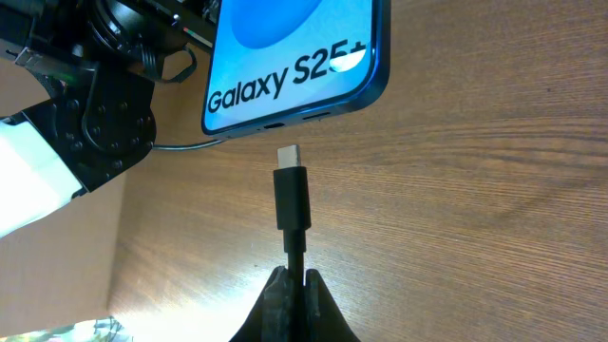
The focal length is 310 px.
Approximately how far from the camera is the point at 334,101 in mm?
81

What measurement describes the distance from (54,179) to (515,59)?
35.8cm

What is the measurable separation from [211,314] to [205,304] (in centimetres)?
2.2

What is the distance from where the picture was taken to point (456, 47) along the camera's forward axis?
29.6 cm

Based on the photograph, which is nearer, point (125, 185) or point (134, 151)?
point (134, 151)

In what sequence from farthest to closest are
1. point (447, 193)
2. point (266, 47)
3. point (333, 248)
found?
point (333, 248), point (447, 193), point (266, 47)

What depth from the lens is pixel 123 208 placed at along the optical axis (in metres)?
0.74

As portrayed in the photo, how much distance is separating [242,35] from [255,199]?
1.145 ft

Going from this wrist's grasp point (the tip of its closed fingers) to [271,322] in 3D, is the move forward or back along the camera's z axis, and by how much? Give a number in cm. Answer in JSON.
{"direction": "back", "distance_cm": 3.4}

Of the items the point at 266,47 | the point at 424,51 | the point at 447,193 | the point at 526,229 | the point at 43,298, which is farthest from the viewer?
the point at 43,298

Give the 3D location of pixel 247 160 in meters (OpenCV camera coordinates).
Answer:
(-0.082, -0.015, 0.470)

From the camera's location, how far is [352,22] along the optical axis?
82 millimetres

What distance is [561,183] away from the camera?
9.17 inches

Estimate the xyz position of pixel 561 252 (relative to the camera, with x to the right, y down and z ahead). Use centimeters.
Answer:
(19.4, 6.1, 22.8)

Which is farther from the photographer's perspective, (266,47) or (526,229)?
(526,229)

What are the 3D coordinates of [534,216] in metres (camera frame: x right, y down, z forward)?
(0.184, 0.036, 0.241)

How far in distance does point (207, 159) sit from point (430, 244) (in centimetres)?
38.9

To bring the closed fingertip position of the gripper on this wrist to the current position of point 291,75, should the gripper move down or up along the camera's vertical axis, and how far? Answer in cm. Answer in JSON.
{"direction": "up", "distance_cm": 6.3}

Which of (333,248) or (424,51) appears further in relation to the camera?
(333,248)

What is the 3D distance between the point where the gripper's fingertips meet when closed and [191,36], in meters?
0.15

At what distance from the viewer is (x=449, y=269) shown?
274 millimetres

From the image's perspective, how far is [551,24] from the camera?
0.25 meters

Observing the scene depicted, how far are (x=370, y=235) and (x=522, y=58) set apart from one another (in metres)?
0.21

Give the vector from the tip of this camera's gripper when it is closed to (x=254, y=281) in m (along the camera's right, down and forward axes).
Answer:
(-0.065, 0.120, 0.332)

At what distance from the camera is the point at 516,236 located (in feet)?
0.81

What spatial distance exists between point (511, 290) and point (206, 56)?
22.88 inches

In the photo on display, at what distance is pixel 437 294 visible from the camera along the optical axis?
0.28 metres
